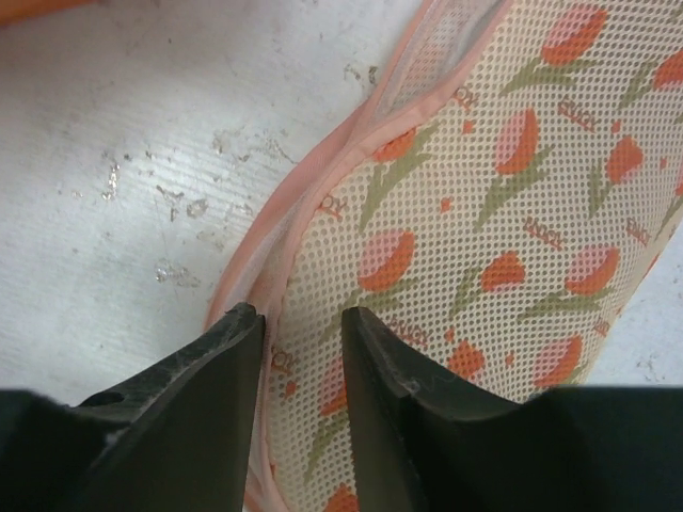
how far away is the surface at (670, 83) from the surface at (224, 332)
In the real scene, the surface at (224, 332) and the surface at (670, 83) are separated by 22.5 cm, point to point.
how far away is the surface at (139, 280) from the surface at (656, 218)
In the real scene, the surface at (656, 218) and the surface at (139, 280) are separated by 24.6 cm, point to point.
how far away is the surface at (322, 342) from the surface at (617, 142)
In the real scene, the surface at (617, 142) and the surface at (322, 342) are separated by 16.0 cm, point to point.
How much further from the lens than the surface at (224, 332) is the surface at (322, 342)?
The surface at (322, 342) sits deeper in the scene than the surface at (224, 332), by 5.2 cm.
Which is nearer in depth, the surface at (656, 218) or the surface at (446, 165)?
Between the surface at (656, 218) and the surface at (446, 165), the one closer to the camera is the surface at (446, 165).
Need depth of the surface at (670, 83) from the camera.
From the lens, the surface at (670, 83) is about 21.5 cm away.
